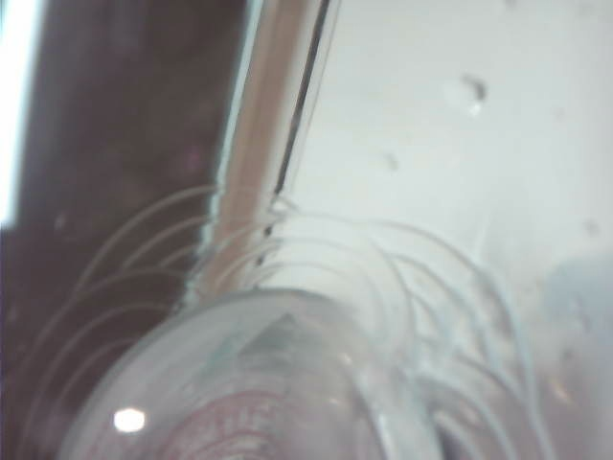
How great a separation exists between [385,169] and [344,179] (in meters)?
0.04

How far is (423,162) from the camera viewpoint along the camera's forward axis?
23.4 cm

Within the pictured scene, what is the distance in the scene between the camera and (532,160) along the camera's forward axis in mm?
182

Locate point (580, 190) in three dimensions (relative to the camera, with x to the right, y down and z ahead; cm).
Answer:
(10.0, -1.5, 16.4)

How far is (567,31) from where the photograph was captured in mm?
176

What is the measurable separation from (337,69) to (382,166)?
3.97 inches

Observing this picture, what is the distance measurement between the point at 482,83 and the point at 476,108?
0.01 m

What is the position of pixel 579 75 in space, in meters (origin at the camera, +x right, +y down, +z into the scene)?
(0.103, -0.060, 0.169)

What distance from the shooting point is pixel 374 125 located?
27.4 cm

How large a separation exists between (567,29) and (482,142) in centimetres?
5.4

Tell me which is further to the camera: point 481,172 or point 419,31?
point 419,31

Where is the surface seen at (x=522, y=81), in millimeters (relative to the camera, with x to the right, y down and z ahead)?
(91, -65, 190)

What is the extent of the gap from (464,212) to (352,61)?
152 millimetres

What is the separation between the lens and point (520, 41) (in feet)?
0.64

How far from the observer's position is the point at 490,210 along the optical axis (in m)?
0.20

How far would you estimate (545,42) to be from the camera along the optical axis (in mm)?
183

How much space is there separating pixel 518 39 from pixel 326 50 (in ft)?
0.57

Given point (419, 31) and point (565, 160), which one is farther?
point (419, 31)

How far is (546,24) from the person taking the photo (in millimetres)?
184

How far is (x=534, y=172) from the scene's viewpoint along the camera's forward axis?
0.18 metres
